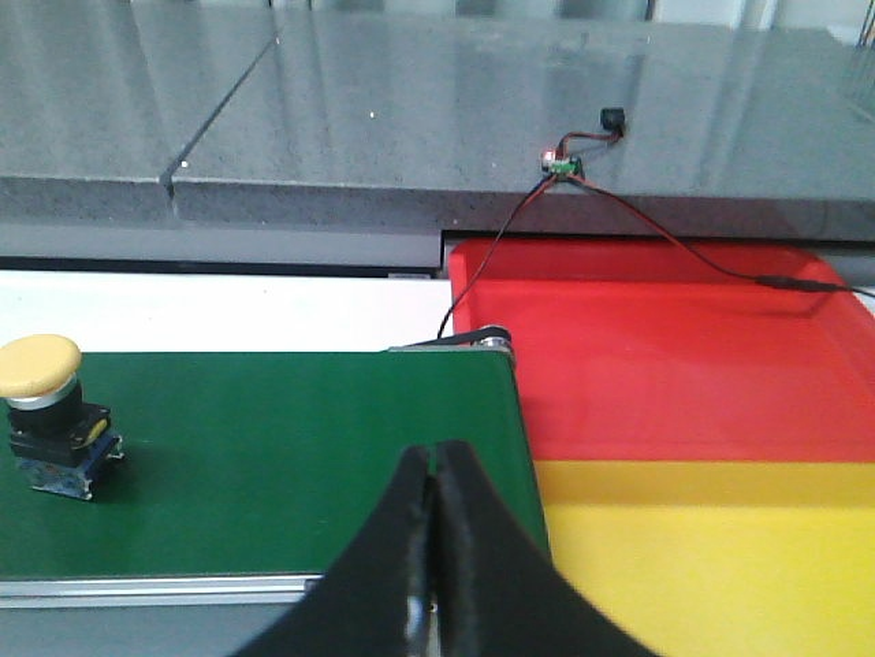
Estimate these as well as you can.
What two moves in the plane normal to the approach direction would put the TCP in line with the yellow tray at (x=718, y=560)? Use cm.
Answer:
15.5 cm to the right / 19.3 cm down
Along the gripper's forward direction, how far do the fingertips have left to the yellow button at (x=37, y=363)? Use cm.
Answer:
15.4 cm
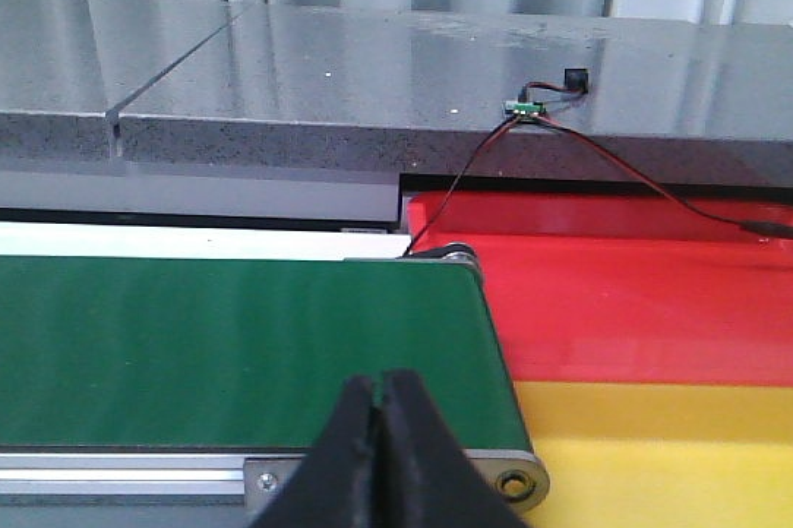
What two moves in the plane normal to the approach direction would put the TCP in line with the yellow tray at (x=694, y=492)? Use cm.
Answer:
14.6 cm to the right / 16.7 cm down
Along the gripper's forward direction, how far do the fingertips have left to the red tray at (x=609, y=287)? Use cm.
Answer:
37.9 cm
